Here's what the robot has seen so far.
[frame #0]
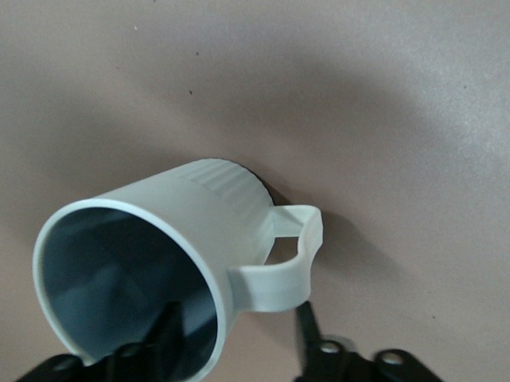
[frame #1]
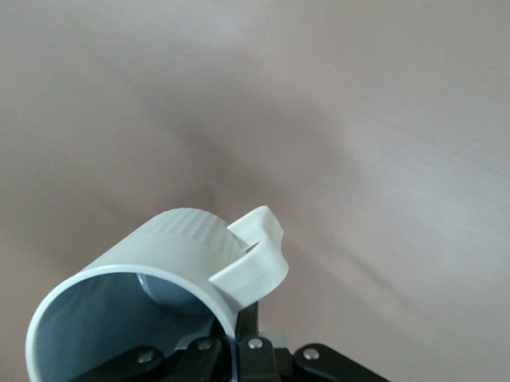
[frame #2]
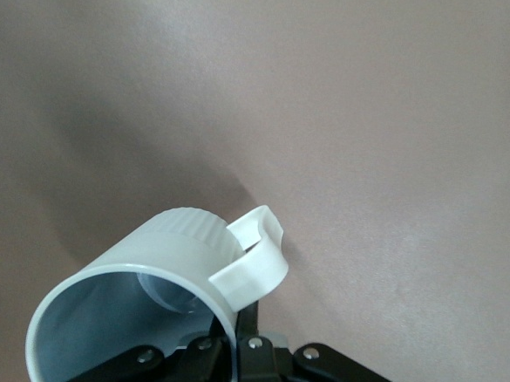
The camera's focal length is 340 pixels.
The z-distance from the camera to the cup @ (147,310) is 19.8 cm.
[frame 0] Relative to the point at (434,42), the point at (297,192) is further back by 3.8 cm.
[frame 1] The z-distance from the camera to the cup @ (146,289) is 20.5 cm.
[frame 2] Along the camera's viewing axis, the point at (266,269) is 13.6 cm out.
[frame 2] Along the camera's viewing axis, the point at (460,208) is 23.1 cm out.
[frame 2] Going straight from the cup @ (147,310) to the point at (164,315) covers 1.1 cm.
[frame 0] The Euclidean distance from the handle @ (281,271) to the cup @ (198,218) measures 3.5 cm.
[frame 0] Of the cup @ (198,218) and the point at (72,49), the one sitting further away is the point at (72,49).
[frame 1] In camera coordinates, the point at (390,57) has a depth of 25.8 cm.
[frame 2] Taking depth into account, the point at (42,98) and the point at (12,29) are 5.4 cm apart.
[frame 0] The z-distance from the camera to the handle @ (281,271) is 11.7 cm.
